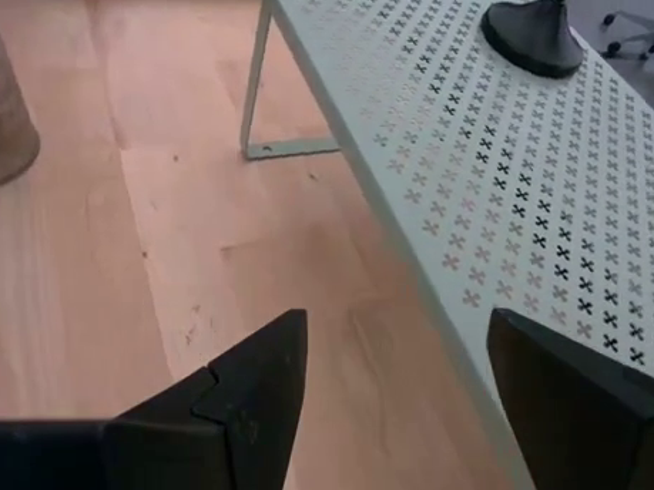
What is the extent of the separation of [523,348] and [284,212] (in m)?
0.268

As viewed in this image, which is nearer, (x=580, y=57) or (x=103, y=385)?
(x=103, y=385)

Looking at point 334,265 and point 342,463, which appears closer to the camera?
point 342,463

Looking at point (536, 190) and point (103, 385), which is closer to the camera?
point (536, 190)

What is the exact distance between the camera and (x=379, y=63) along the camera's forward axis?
233mm

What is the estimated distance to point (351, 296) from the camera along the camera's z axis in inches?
12.31

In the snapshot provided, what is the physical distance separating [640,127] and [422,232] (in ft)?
0.608

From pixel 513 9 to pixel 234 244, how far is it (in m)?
0.232

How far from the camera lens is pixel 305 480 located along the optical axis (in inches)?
9.54

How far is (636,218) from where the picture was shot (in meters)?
0.213

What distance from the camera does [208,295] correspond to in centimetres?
29.1

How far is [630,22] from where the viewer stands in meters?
2.949

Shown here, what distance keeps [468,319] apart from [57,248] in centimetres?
24.9

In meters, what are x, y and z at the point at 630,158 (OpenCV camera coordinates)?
(0.165, -0.047, 0.241)

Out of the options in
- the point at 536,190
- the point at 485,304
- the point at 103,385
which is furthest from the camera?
the point at 103,385

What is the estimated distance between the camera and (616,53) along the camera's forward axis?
2.689 meters

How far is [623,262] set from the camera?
192 millimetres

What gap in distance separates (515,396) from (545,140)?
7.09 inches

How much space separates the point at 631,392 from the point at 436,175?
142 mm

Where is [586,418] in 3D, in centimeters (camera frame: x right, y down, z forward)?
(3.9, 2.6, 6.7)

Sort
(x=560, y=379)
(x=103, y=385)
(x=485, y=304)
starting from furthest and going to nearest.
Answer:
(x=103, y=385)
(x=485, y=304)
(x=560, y=379)

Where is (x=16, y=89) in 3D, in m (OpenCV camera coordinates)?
(-0.187, -0.094, 0.287)

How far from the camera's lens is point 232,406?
0.063 metres
